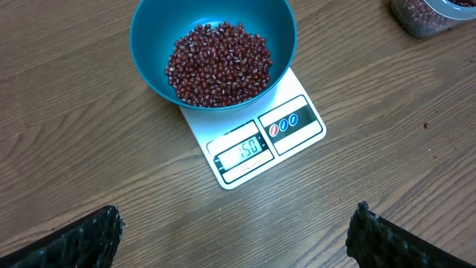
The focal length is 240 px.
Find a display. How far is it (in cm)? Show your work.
Pixel: (247, 149)
Edges: (222, 163), (259, 143)
Span in the image = sqrt((259 - 222)**2 + (163 - 143)**2) = 42 px
Real span ~ 5.2 cm
Depth = focal length * real span / span in the image = 240 * 5.2 / 42 = 29.7 cm
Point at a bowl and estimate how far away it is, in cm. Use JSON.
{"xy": [166, 18], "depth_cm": 28.1}
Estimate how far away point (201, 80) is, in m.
0.276
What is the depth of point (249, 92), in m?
0.276
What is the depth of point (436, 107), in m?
0.333
